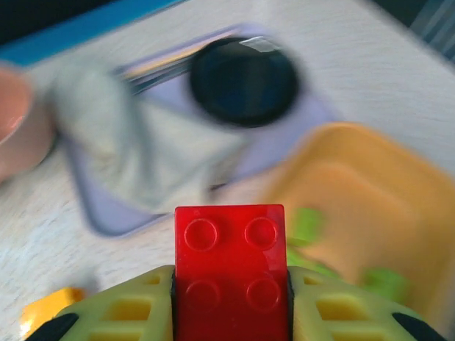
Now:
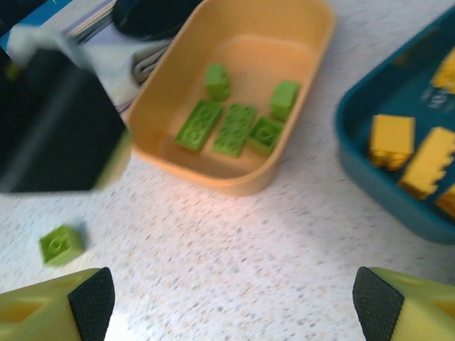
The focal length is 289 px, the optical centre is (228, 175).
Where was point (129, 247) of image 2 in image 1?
out of view
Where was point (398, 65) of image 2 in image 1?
out of view
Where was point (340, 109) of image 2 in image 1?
out of view
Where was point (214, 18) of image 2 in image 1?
[319, 144]
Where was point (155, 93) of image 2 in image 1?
hidden
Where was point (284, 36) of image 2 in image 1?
[388, 187]
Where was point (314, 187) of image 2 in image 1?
out of view
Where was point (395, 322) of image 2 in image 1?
on the gripper
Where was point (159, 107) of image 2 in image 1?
hidden
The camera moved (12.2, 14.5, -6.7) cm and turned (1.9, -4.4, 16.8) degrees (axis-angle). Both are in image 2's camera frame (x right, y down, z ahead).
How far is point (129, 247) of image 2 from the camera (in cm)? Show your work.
Match in image 1: out of view, so can't triangulate
Depth by eye ≈ 30.1 cm
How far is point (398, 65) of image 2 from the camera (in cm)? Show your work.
Match in image 1: out of view, so can't triangulate
Depth by eye ≈ 27.1 cm
